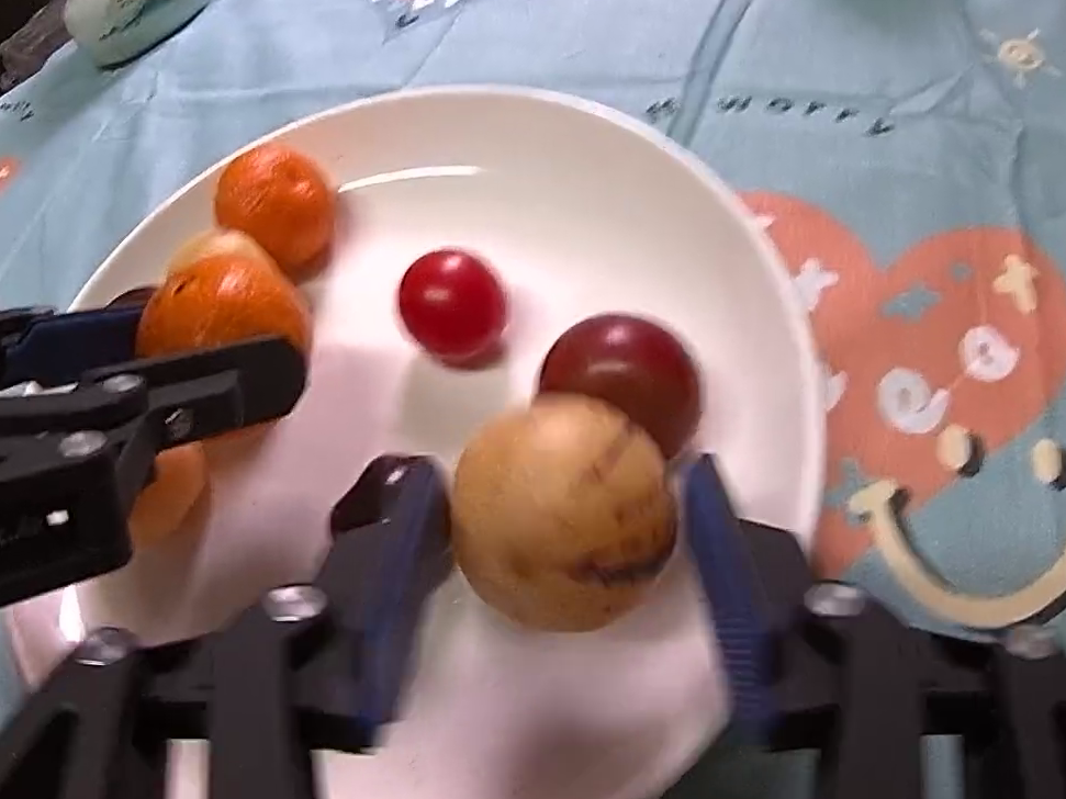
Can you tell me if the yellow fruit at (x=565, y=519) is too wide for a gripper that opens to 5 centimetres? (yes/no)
no

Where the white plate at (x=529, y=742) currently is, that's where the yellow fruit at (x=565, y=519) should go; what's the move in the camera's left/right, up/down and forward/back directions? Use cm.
0.8 centimetres to the left, 6.9 centimetres down, 3.8 centimetres forward

